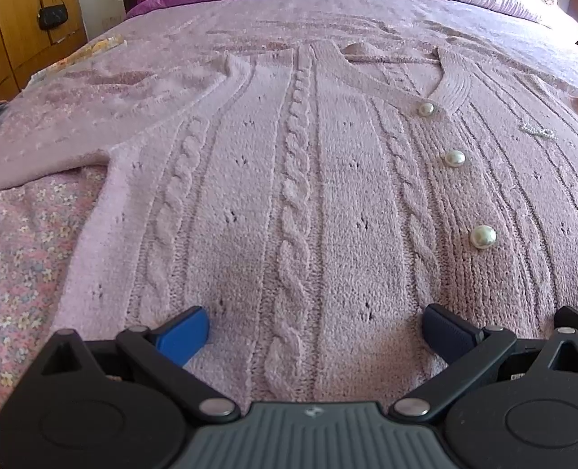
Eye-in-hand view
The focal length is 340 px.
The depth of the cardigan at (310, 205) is 18 cm.
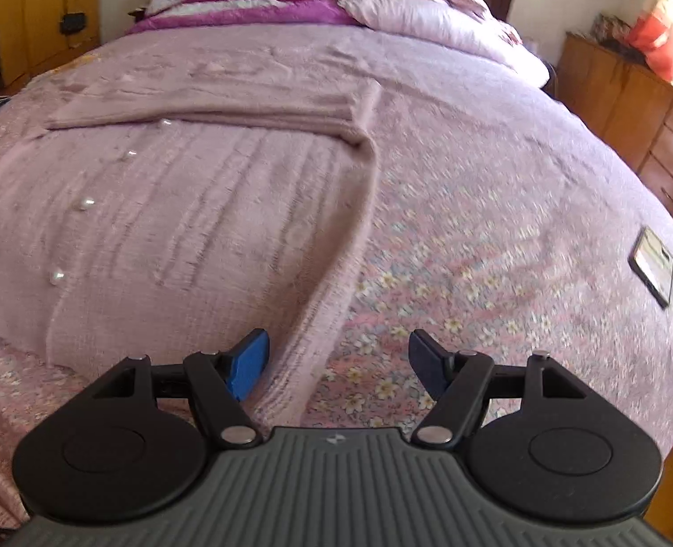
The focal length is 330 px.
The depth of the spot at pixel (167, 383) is 8 cm.
